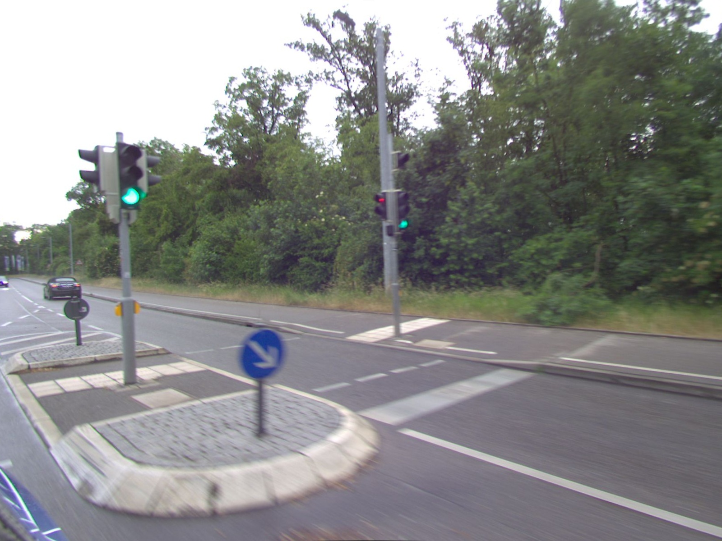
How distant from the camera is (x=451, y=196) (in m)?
17.7

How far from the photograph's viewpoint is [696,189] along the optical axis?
10381 mm

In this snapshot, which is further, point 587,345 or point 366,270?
point 366,270

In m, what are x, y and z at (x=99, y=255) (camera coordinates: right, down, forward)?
(-30.46, -1.64, 53.03)

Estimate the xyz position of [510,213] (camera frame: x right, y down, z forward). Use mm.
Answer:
(4946, -1855, 14788)

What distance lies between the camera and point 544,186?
15606 millimetres

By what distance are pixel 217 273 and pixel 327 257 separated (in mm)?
9837

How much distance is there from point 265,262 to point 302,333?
1204 cm

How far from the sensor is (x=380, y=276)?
16456mm

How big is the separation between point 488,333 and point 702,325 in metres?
3.84

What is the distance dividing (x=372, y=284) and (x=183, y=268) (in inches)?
900

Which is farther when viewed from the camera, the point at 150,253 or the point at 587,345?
the point at 150,253

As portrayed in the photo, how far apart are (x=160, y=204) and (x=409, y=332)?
36.8 meters

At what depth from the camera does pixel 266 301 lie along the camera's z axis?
18.7 m

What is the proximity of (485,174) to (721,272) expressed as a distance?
1247 cm

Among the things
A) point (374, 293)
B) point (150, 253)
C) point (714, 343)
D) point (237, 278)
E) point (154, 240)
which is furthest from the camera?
point (150, 253)

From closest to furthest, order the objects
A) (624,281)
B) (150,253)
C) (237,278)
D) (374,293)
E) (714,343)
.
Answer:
(714,343), (624,281), (374,293), (237,278), (150,253)

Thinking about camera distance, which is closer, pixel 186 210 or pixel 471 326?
pixel 471 326

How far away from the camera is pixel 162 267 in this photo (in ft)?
114

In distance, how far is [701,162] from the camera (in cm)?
1178

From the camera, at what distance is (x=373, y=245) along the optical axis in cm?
1702

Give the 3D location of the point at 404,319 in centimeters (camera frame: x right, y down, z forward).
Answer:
(118, 129, 1204)

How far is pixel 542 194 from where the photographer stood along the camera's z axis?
15676 mm
